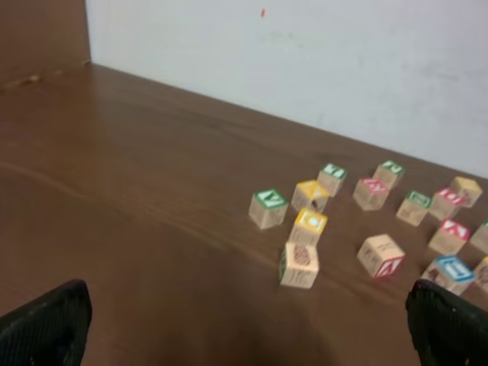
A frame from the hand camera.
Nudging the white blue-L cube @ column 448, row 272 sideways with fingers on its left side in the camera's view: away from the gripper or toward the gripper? Away from the gripper
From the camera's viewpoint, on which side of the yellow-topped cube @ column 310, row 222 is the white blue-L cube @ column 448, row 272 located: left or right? Right
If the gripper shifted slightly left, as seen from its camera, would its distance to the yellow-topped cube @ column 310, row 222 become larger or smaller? Larger
